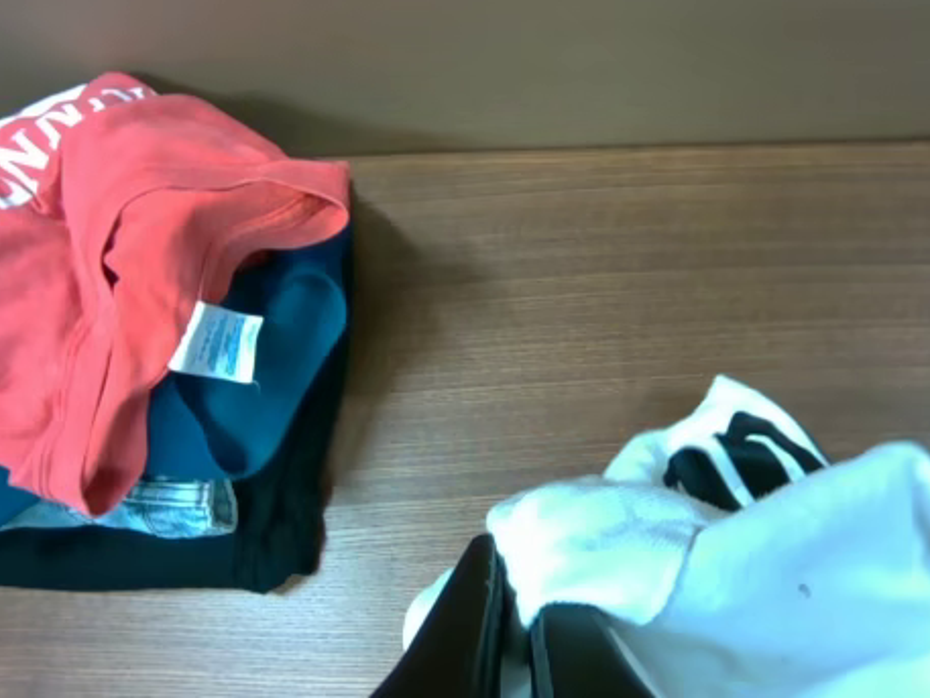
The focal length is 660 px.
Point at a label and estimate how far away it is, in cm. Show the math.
Position in the image: (216, 349)
Edge pixels: (209, 377), (222, 307)
Apparent span = sqrt((222 - 209)**2 + (377 - 307)**2) = 71 px
Physical span ~ 3.4 cm
Depth = focal length * physical span / apparent span = 660 * 3.4 / 71 = 31.6 cm
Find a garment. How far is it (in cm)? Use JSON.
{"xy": [80, 220], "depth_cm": 31.1}
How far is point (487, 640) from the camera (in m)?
0.066
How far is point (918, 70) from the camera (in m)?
0.398
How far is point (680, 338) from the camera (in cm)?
42.1
